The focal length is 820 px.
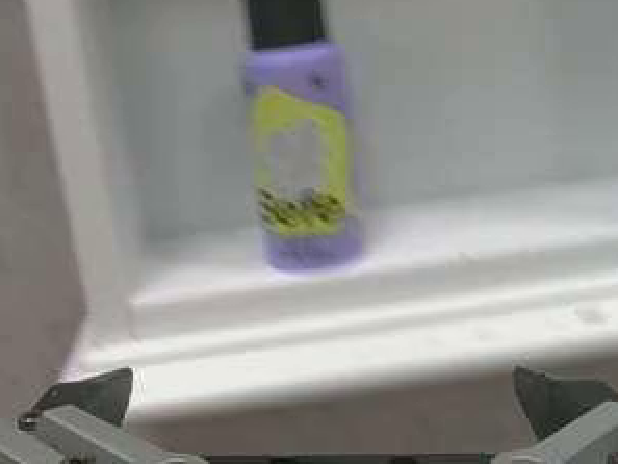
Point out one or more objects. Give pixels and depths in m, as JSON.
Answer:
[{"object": "purple bottle", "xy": [298, 148], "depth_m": 0.336}]

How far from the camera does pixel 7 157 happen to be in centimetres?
41.7

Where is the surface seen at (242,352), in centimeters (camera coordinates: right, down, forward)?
(-2.8, 5.0, 34.1)

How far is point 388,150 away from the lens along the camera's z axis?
43.1 centimetres

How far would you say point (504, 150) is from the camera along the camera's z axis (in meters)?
0.436

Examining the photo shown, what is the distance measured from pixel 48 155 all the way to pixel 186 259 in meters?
0.096

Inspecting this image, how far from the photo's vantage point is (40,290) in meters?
0.440

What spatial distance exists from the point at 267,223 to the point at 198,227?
3.50 inches

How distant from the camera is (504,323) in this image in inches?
13.41

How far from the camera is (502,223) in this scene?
0.387m

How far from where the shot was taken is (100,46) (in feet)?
1.172

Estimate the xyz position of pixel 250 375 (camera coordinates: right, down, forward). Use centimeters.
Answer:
(-2.4, 5.7, 33.1)

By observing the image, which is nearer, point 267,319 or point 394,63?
point 267,319

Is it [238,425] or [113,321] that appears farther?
[238,425]

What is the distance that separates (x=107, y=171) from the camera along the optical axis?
33.4cm

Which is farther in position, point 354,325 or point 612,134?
point 612,134

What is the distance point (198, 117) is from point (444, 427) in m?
0.223

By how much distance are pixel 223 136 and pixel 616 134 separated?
20.8 centimetres
